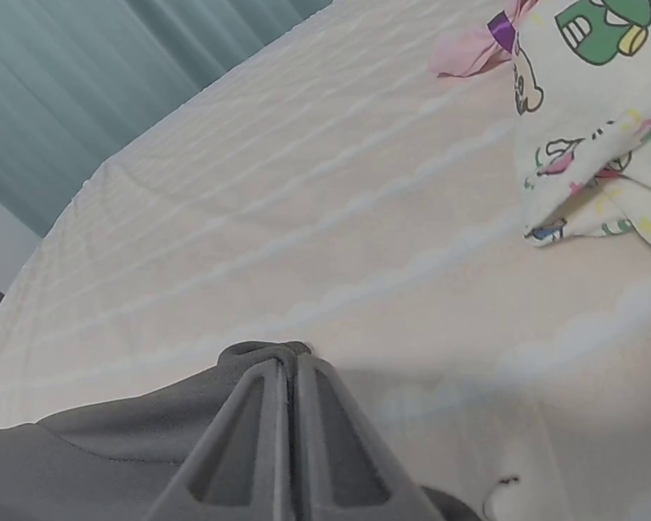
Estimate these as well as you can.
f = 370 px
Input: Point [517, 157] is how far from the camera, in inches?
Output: 7.8in from the camera.
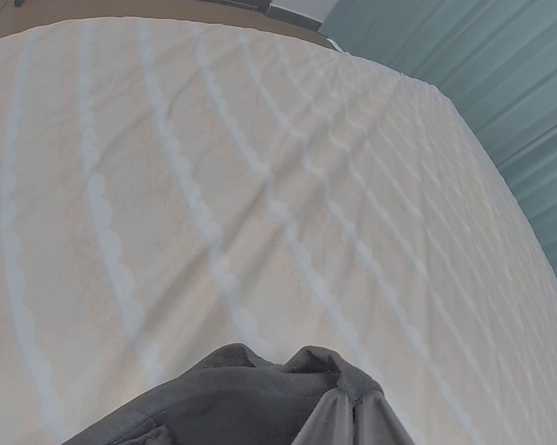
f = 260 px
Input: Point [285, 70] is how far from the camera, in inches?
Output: 16.8in from the camera.
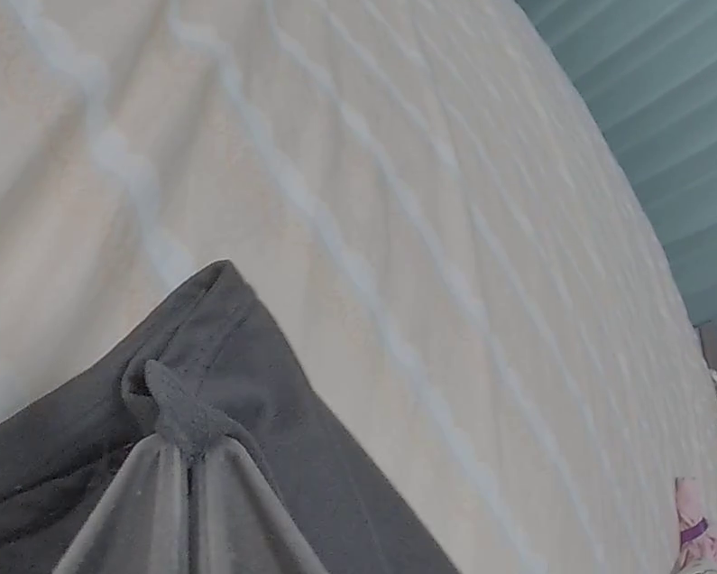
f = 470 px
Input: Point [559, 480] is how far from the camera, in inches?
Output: 13.5in from the camera.
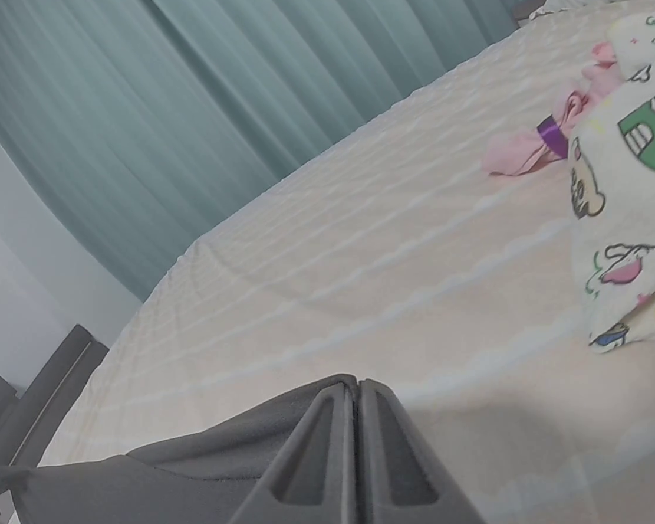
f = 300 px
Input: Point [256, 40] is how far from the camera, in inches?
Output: 42.5in from the camera.
